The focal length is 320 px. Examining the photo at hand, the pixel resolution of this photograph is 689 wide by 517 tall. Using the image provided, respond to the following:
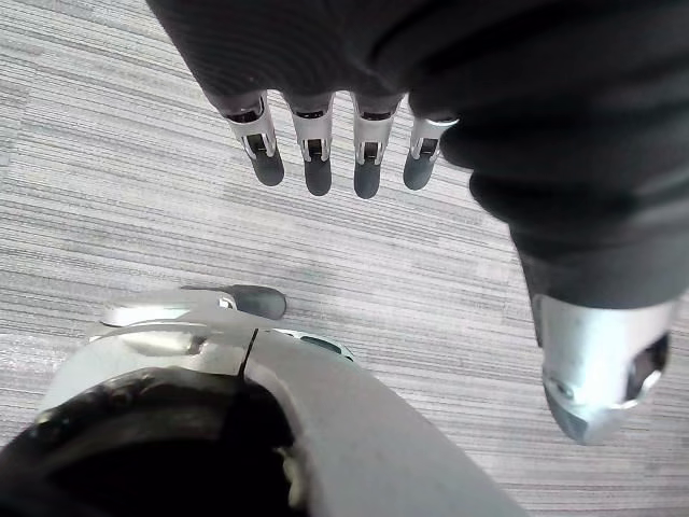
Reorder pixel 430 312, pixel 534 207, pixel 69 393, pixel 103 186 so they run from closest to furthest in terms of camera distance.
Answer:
pixel 534 207 → pixel 69 393 → pixel 103 186 → pixel 430 312

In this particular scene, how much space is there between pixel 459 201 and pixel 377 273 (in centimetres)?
22.7

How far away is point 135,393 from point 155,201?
1.715 feet

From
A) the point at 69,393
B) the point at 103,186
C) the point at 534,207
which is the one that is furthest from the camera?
the point at 103,186

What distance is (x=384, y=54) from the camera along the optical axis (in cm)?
6.1

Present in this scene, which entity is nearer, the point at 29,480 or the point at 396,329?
the point at 29,480

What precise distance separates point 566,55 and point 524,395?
2.645ft

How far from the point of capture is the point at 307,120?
0.128 meters

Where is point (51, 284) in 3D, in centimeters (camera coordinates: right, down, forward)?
(-47.3, 2.6, 50.9)

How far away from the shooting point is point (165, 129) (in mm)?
548

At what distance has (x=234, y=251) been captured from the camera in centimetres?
57.0

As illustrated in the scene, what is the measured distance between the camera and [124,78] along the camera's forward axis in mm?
536

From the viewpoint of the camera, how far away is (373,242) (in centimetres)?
63.1

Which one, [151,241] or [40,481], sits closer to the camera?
[40,481]

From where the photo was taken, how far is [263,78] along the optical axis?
3.23 inches

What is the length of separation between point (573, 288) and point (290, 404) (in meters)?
0.073

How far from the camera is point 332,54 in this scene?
69 mm

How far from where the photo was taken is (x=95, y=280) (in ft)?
1.712

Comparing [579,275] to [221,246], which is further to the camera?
[221,246]

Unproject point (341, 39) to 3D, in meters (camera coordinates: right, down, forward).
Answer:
(-0.003, -0.044, 0.063)

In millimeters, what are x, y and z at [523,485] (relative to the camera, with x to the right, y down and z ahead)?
(366, 470, 715)

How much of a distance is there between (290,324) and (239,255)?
0.497 feet

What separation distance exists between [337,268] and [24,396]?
0.530 metres
